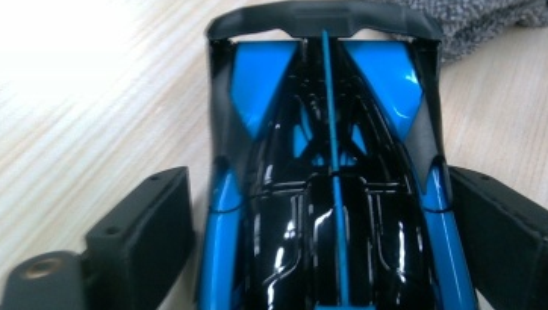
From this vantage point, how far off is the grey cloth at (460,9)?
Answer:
Around 10.6 centimetres
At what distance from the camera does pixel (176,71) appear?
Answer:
Around 13.3 centimetres
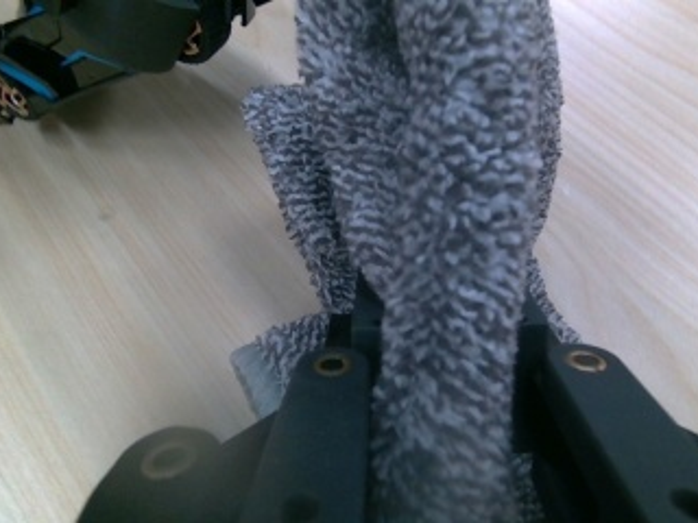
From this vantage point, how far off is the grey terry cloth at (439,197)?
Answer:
Around 6.9 centimetres
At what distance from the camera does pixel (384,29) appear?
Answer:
Around 8.4 centimetres
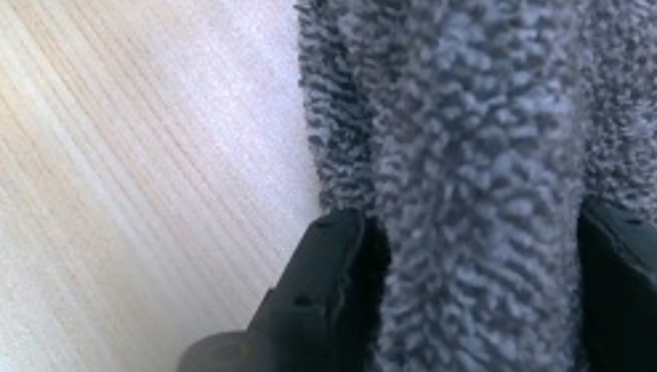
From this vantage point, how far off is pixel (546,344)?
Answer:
Around 7.1 centimetres
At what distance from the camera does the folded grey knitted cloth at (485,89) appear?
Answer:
Around 7.3 centimetres
